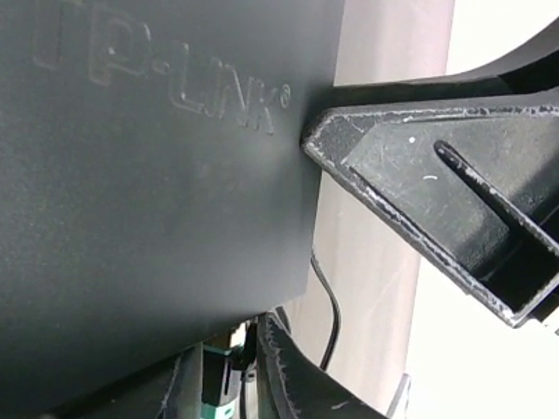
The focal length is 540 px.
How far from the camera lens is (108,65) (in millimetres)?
71

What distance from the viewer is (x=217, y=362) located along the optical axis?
0.134 meters

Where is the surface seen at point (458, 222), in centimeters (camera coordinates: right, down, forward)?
(5.0, 0.4, 15.7)

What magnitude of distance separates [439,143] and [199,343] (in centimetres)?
8.3

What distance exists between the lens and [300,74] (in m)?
0.136

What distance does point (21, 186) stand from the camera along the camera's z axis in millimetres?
60

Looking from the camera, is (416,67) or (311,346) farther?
(416,67)

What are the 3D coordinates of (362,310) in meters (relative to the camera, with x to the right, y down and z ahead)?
(0.057, 0.070, 0.378)

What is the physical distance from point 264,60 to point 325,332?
0.205m

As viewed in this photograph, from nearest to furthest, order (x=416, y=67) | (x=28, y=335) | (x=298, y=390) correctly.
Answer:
1. (x=28, y=335)
2. (x=298, y=390)
3. (x=416, y=67)

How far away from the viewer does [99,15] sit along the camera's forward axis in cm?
6.8

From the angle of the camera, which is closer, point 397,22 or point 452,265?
point 452,265

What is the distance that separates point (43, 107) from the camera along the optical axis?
61mm

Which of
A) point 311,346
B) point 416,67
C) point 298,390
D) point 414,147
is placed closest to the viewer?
point 298,390

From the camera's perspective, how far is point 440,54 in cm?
56.1

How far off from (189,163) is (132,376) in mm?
39

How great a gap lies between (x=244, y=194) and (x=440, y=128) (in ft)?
0.203

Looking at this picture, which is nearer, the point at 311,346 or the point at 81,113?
the point at 81,113

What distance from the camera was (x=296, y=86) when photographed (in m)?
0.134

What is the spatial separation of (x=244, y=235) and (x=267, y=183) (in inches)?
0.55

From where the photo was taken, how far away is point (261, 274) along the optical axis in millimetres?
130

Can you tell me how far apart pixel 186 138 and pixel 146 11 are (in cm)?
2.1

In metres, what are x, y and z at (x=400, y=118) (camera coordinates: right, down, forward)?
(0.030, -0.023, 0.145)
